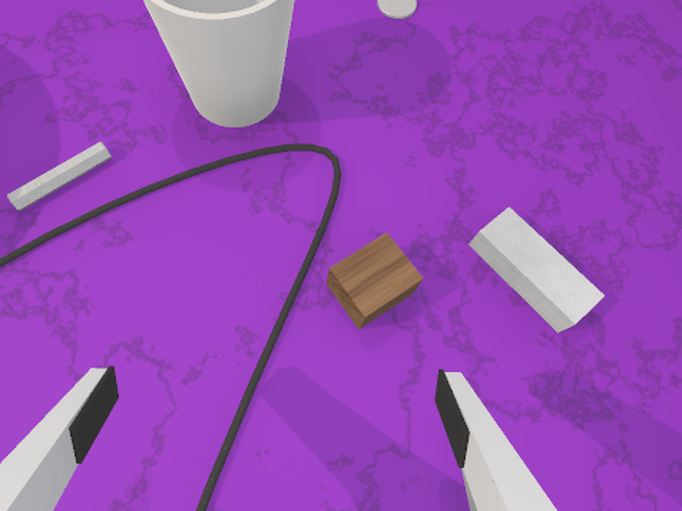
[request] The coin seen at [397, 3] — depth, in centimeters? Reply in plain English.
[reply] 30.0 cm or so.
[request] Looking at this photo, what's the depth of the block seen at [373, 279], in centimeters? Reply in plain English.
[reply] Roughly 21.0 cm.
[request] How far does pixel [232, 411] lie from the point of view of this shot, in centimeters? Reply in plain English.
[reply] About 20.4 cm.
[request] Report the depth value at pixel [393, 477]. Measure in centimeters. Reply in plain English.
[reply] Somewhere near 20.0 cm.
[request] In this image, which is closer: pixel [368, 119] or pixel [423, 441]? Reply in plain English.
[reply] Pixel [423, 441], it seems.
